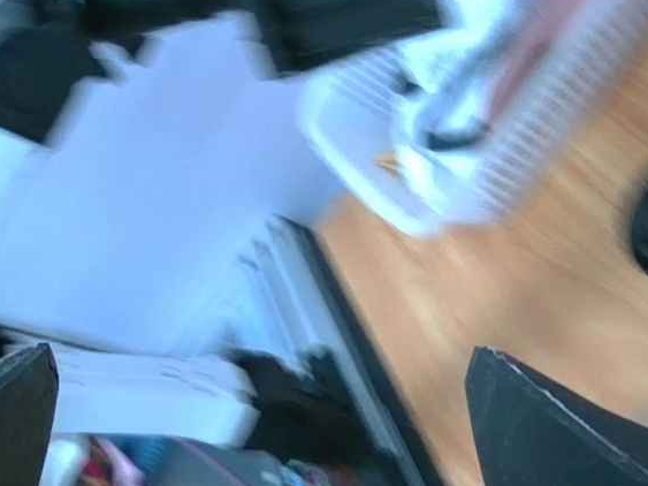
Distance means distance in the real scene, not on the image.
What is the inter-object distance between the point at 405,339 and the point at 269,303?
0.761 feet

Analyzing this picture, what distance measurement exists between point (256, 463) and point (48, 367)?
2.403 ft

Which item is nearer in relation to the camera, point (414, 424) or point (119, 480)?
point (414, 424)

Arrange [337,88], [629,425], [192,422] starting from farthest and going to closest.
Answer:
[337,88], [192,422], [629,425]

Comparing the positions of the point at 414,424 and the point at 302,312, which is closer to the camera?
the point at 414,424

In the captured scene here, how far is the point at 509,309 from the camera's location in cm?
65.5

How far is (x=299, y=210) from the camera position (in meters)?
0.948

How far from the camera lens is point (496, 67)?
62.3cm

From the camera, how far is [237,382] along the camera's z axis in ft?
2.086

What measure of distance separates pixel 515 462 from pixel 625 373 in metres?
0.482

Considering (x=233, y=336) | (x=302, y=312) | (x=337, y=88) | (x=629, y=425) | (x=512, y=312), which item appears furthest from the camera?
(x=233, y=336)

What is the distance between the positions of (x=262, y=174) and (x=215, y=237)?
0.108 meters

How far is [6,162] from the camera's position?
1.375 feet

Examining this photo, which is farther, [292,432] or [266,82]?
[266,82]

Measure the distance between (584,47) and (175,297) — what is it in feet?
2.029

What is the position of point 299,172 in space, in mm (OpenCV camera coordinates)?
(-32, -87, 923)

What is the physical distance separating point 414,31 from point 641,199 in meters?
0.218

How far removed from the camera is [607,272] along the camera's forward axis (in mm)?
598

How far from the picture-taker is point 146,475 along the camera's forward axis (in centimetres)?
97.4

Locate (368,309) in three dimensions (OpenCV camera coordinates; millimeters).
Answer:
(45, 70, 784)

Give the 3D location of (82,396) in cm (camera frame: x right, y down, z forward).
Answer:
(-18.5, 11.7, 55.0)

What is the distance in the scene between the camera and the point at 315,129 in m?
0.769

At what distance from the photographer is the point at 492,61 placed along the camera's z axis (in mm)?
651
